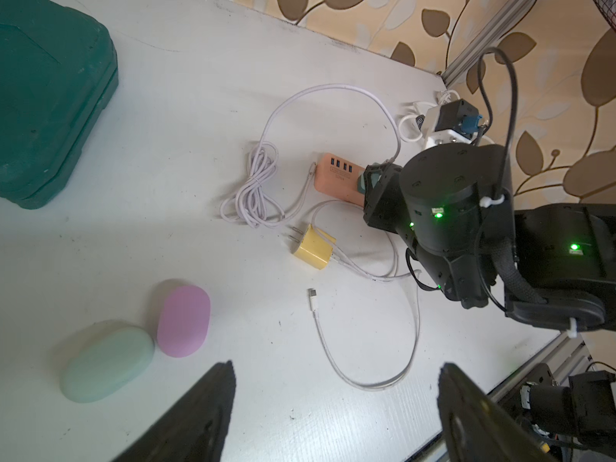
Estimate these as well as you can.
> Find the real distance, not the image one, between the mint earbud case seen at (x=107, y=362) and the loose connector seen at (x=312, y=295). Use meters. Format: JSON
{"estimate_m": 0.193}
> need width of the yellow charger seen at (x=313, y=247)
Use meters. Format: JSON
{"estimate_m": 0.041}
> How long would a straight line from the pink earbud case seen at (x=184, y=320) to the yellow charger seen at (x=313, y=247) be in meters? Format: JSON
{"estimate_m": 0.152}
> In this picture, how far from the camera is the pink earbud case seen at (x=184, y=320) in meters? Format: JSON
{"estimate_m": 0.235}
